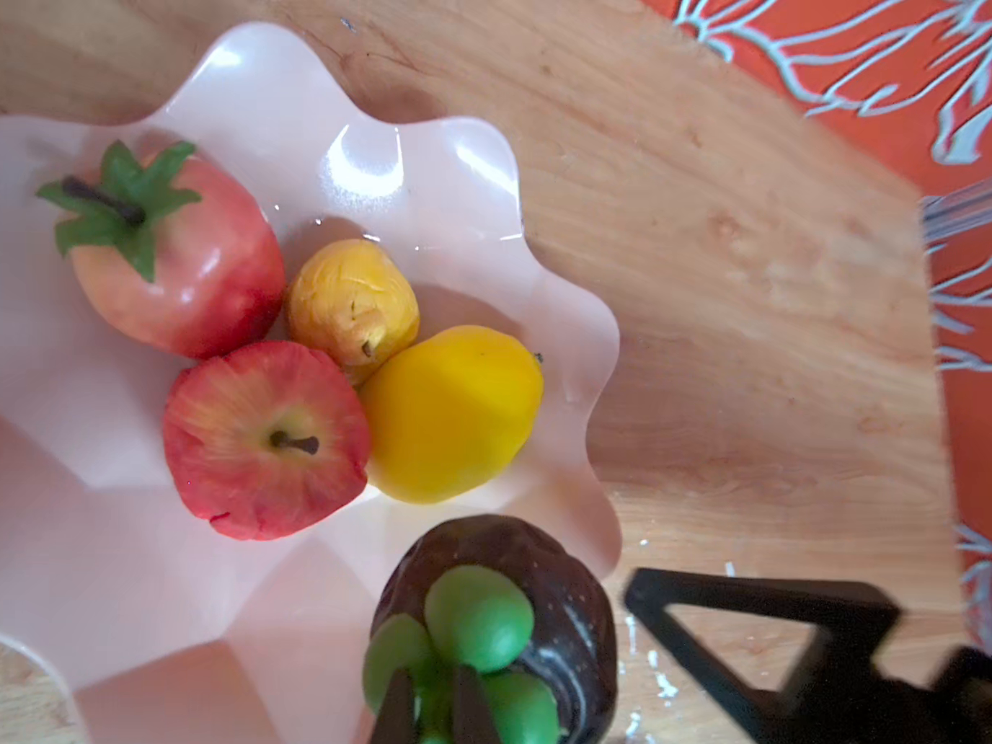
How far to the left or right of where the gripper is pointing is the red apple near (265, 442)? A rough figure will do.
left 0.05 meters
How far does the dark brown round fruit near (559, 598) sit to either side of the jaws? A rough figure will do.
right 0.03 meters
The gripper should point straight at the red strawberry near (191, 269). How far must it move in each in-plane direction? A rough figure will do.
left 0.07 meters; up 0.06 meters
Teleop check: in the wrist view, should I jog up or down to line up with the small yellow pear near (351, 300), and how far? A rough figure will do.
up 0.04 meters
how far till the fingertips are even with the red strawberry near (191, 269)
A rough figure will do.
0.08 meters
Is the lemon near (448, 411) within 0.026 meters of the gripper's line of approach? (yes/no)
yes
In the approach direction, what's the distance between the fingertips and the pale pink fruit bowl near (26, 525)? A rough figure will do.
0.05 meters
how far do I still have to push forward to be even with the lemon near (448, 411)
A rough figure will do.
0.10 meters
